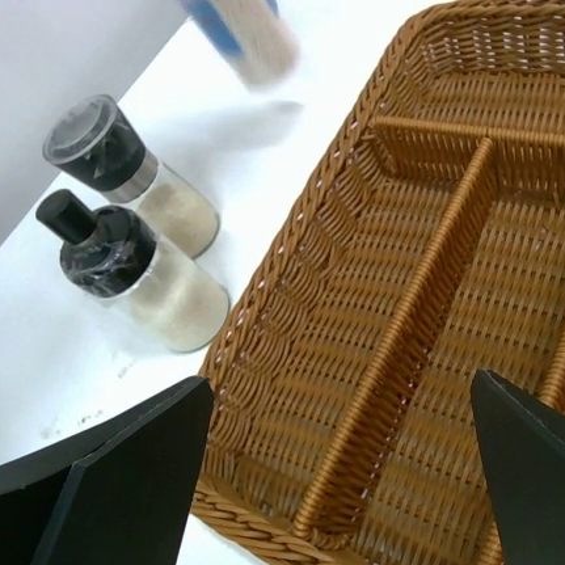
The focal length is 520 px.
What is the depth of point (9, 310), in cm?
50.6
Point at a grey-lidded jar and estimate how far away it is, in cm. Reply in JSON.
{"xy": [95, 144], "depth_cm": 33.9}
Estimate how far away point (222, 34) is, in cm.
36.9
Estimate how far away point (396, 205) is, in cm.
38.3
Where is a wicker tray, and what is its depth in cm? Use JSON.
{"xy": [536, 203], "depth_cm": 33.9}
